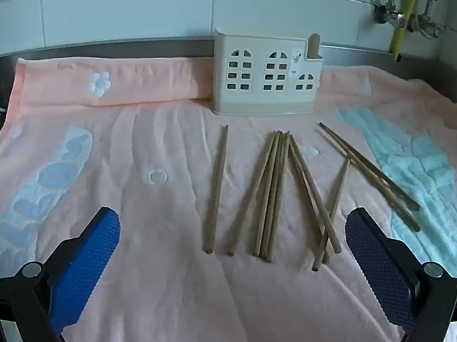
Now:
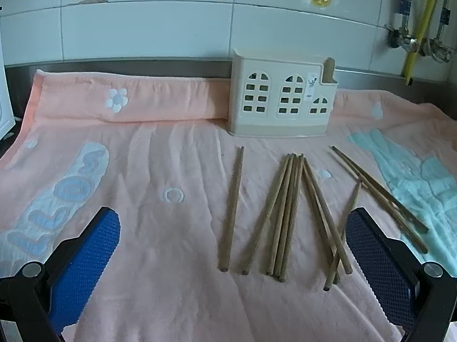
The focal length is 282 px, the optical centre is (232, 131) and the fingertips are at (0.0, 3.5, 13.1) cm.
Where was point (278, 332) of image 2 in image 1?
[267, 316]
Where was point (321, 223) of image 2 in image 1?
[309, 201]
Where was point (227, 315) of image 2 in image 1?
[214, 299]
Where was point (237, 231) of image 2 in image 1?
[222, 211]
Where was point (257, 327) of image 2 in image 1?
[245, 311]
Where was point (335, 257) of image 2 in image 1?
[323, 236]
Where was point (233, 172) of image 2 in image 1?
[217, 151]
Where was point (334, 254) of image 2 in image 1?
[322, 233]
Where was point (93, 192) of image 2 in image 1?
[77, 177]
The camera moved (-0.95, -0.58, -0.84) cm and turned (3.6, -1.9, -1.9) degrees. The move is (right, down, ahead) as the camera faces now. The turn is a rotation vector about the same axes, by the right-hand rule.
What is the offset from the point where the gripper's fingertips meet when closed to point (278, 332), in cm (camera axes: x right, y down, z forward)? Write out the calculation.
In image 1: (267, 316)
Lens distortion: too large to triangulate
Estimated depth ≈ 19.3 cm
Right of the camera ≈ 4.0 cm
Down from the camera ≈ 17.2 cm
From the fingertips = (right, down, depth) - fingertips = (4.0, 17.2, 19.3) - (0.0, 3.5, 13.1) = (4.0, 13.7, 6.2) cm
Between the fingers? no
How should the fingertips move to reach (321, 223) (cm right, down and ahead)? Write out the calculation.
In image 1: (309, 201)
Lens distortion: too large to triangulate
Estimated depth ≈ 31.4 cm
Right of the camera ≈ 10.8 cm
Down from the camera ≈ 11.1 cm
From the fingertips = (right, down, depth) - fingertips = (10.8, 11.1, 31.4) - (0.0, 3.5, 13.1) = (10.8, 7.6, 18.3) cm
Between the fingers? no
